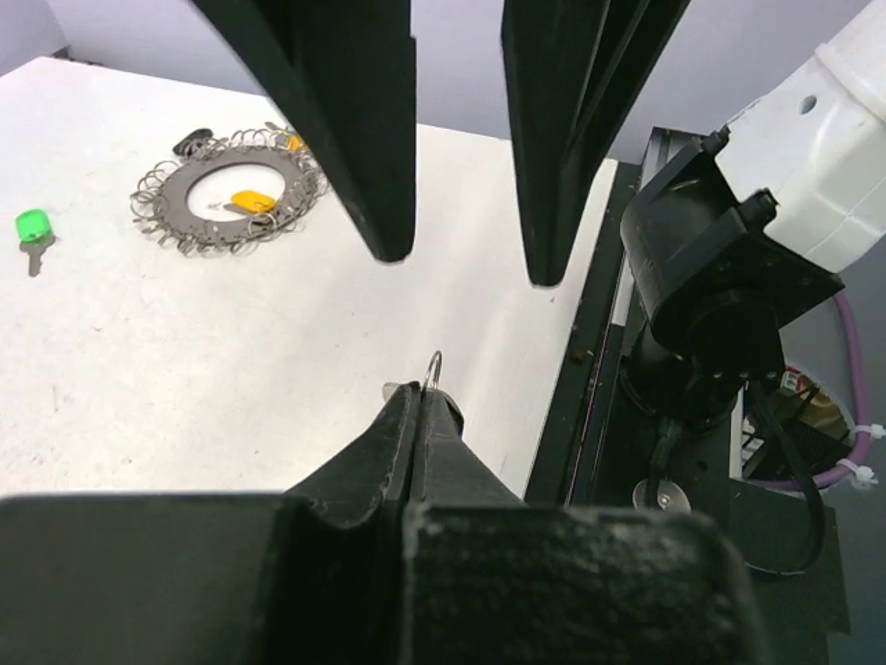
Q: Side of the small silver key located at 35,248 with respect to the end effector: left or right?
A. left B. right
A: A
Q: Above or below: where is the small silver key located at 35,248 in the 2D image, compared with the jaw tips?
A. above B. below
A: A
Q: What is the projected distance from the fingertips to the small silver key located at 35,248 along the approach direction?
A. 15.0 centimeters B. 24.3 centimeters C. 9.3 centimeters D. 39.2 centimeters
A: B
